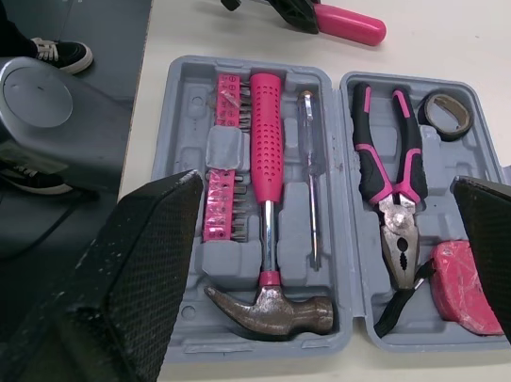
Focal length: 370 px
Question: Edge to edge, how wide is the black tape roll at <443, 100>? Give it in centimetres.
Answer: 4.3 cm

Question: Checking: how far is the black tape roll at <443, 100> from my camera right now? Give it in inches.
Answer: 12.1 in

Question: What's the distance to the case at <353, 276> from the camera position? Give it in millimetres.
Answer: 225 mm

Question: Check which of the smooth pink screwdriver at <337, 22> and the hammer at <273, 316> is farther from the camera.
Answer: the smooth pink screwdriver

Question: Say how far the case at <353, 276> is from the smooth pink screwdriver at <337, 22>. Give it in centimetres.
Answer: 22.1 cm

